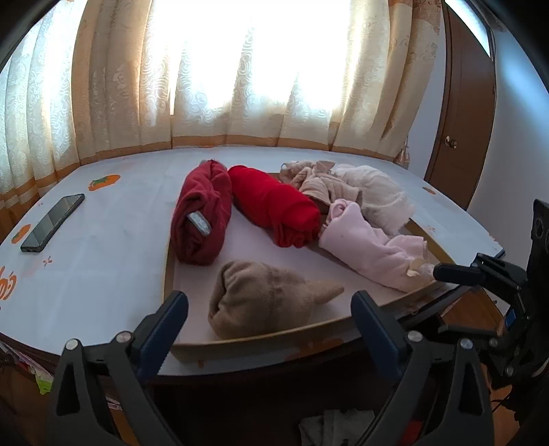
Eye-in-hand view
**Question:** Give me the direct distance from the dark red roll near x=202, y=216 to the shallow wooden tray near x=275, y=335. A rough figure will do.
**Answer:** about 10cm

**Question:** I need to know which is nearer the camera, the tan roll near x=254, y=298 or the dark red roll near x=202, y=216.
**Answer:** the tan roll

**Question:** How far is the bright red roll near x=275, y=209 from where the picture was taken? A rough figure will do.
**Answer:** about 20cm

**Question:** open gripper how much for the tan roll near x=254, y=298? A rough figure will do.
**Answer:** about 4cm

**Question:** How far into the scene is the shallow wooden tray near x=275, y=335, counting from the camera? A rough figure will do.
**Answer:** about 11cm

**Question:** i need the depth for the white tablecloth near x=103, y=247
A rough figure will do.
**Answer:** about 19cm

